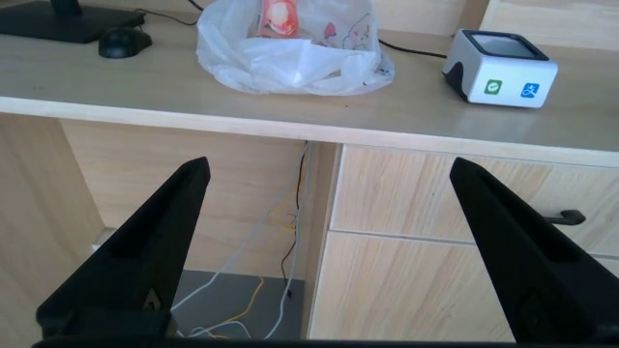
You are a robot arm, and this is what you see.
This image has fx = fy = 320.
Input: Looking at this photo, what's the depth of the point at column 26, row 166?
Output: 78.6cm
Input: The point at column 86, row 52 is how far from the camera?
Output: 43.9cm
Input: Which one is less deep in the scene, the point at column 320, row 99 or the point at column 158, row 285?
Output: The point at column 158, row 285
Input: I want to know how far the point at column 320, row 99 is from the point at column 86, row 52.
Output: 34.8cm
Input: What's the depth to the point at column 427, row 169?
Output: 34.1cm
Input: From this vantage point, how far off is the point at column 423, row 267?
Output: 44.2cm
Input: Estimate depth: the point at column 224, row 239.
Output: 110.1cm
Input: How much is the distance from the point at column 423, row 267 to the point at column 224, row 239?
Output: 80.4cm
